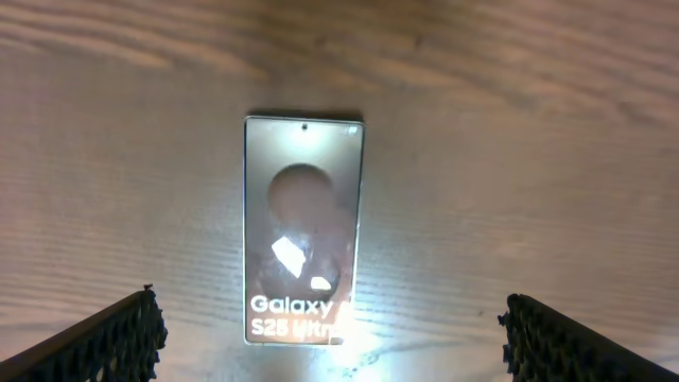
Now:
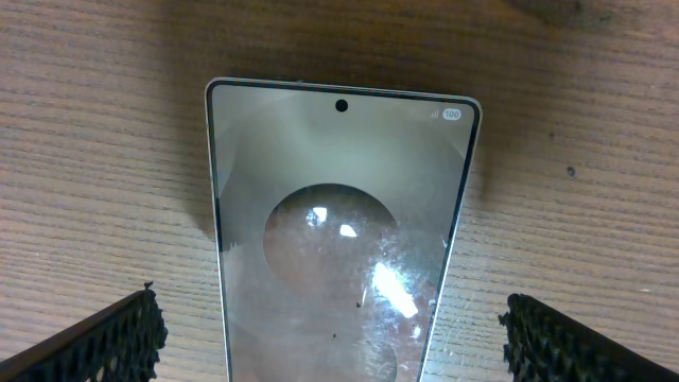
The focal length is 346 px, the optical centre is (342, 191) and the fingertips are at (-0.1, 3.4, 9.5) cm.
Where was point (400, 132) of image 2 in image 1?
[330, 140]
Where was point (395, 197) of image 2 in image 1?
[330, 170]
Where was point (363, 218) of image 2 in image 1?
[316, 179]
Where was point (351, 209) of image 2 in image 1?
[310, 174]
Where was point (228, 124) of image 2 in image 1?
[253, 137]
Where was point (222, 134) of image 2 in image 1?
[249, 142]
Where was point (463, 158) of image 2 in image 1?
[359, 154]
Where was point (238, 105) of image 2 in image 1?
[258, 128]
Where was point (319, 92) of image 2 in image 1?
[294, 121]
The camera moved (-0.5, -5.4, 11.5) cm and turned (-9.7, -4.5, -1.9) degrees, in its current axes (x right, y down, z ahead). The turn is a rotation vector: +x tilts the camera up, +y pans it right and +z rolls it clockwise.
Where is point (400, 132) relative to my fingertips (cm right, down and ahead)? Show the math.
In image 1: (330, 140)
Lens distortion: small
With the camera's turn undone = (330, 140) rotated by (9.7, 4.5, 1.9) degrees = (360, 78)
Disparity in y = 78 − 132 = -54 px
Pixels from centre = 78 − 191 = -113 px
Depth = (focal length × move down − pixels from centre × move ahead) ÷ disparity = (346 × (-5.4) − (-113) × 11.5) ÷ (-54) = (-1868.4 − (-1299.5)) ÷ (-54) = -568.9 ÷ (-54) = 10.5 cm
Right of the camera = (x − centre x) × depth ÷ focal length = (400 − 342) × 10.5 ÷ 346 = 1.8 cm
Down from the camera = (y − centre y) × depth ÷ focal length = (132 − 191) × 10.5 ÷ 346 = -1.8 cm
Offset = (right, down, depth) − fingertips = (1.8, -1.8, 10.5) − (-0.1, 3.4, 9.5) = (1.9, -5.2, 1.0) cm
Between the fingers? no
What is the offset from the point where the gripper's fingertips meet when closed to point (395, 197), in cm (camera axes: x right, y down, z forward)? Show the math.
In image 1: (330, 170)
Lens distortion: small
With the camera's turn undone = (330, 170) rotated by (9.7, 4.5, 1.9) degrees = (359, 110)
Disparity in y = 110 − 197 = -87 px
Pixels from centre = 110 − 191 = -81 px
Depth = (focal length × move down − pixels from centre × move ahead) ÷ disparity = (346 × (-5.4) − (-81) × 11.5) ÷ (-87) = (-1868.4 − (-931.5)) ÷ (-87) = -936.9 ÷ (-87) = 10.8 cm
Right of the camera = (x − centre x) × depth ÷ focal length = (395 − 342) × 10.8 ÷ 346 = 1.7 cm
Down from the camera = (y − centre y) × depth ÷ focal length = (197 − 191) × 10.8 ÷ 346 = 0.2 cm
Offset = (right, down, depth) − fingertips = (1.7, 0.2, 10.8) − (-0.1, 3.4, 9.5) = (1.8, -3.2, 1.3) cm
Between the fingers? no
